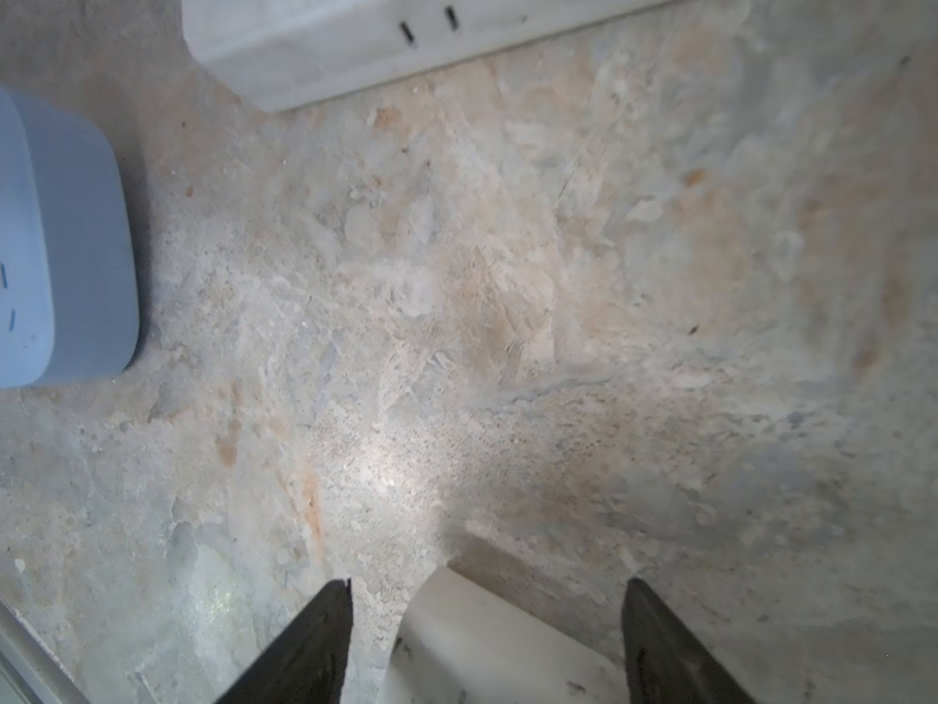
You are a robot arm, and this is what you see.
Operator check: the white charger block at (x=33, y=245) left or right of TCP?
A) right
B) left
B)
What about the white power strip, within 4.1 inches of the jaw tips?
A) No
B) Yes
A)
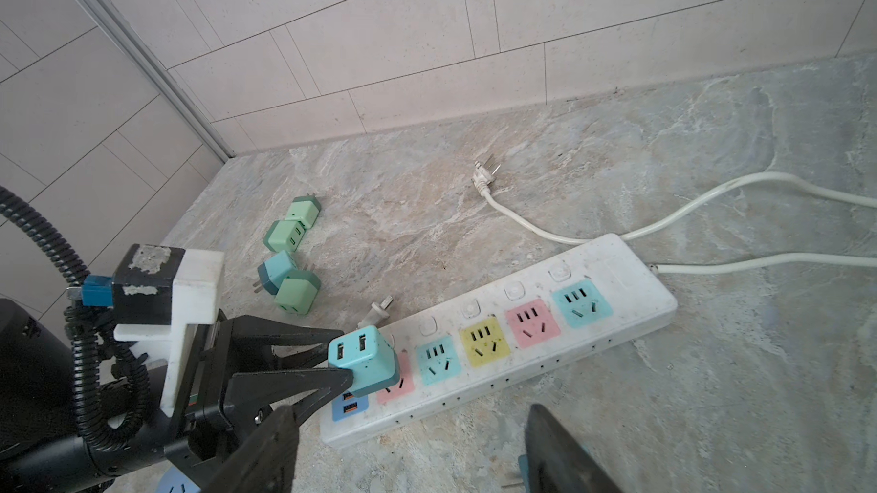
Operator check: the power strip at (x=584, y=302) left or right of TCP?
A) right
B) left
A)
